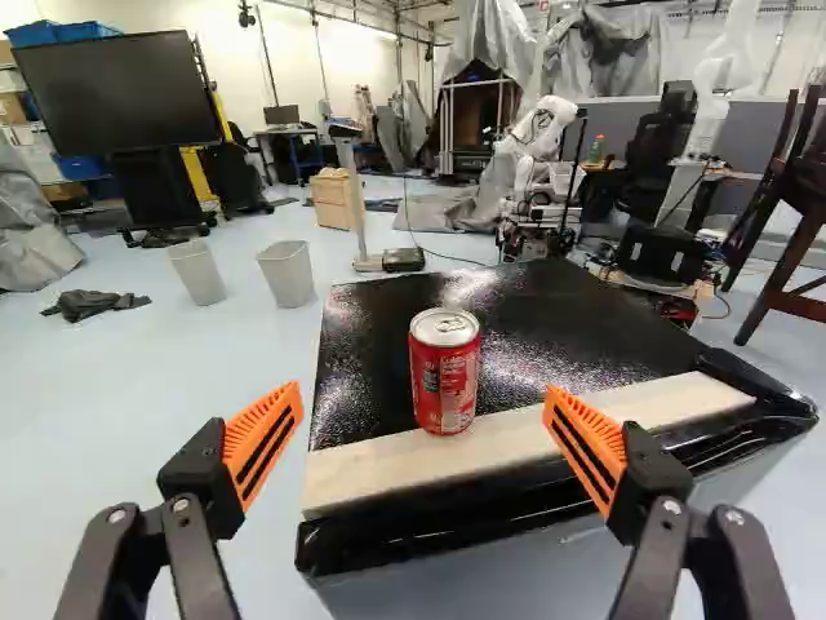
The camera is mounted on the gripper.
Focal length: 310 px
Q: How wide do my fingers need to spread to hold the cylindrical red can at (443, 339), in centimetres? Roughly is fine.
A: 5 cm wide.
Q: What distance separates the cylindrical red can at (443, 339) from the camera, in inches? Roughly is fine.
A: The cylindrical red can at (443, 339) sits about 9 in away.
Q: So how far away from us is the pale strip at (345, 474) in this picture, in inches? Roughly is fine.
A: The camera is 10 in from the pale strip at (345, 474).
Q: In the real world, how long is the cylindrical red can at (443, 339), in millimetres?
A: That's around 112 mm.
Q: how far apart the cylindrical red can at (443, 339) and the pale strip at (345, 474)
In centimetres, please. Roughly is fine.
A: That's roughly 15 cm.
